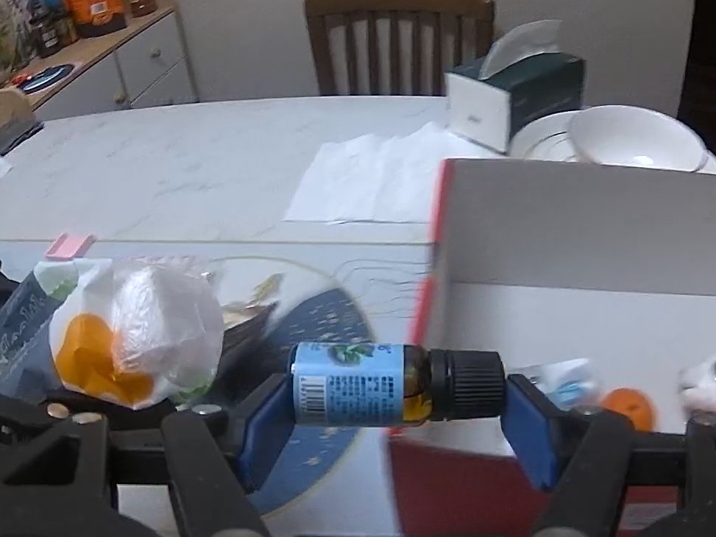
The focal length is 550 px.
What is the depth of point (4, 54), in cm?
89.3
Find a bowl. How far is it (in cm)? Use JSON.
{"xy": [619, 134], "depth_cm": 43.2}
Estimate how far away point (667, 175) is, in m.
0.325
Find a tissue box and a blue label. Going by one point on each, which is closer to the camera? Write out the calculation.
Tissue box: pixel (488, 112), depth ≈ 53.9 cm
Blue label: pixel (345, 384), depth ≈ 13.3 cm
Comparison: 13.3 < 53.9
Closer: blue label
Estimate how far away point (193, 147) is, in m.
0.622
